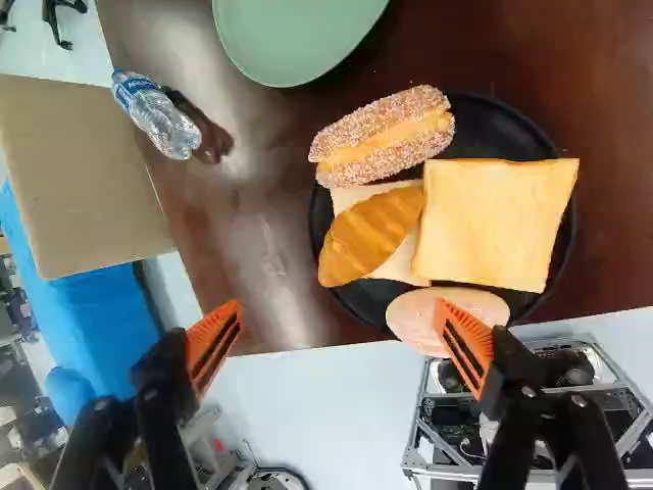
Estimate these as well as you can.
Query: Measured side to side, is the seeded bun larger than 10cm?
[A] Yes [B] No
Result: B
Query: Which of these two is further from the camera: the empty green plate at 295,40, the seeded bun?
[A] the empty green plate [B] the seeded bun
Result: A
Query: Need the seeded bun's length.
[A] 6cm [B] 12cm
Result: B
